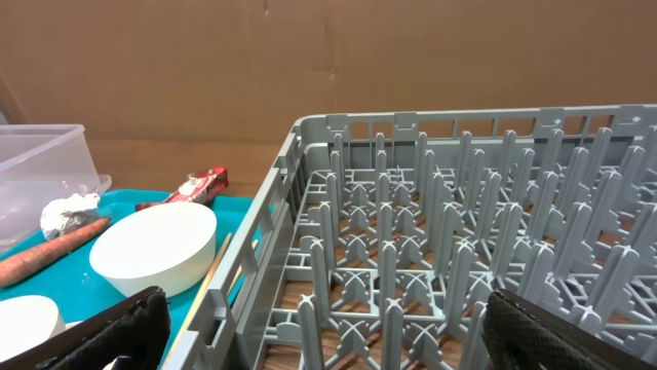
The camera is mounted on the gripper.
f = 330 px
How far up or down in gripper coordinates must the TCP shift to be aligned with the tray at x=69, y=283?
Down 6.7 inches.
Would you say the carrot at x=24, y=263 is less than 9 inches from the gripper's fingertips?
No.
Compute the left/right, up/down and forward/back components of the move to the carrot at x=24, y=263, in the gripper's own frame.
Left 12.8 inches, then down 6.1 inches, then forward 8.4 inches.
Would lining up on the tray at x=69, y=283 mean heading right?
No.
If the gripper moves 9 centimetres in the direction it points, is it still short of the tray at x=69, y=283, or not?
Yes.
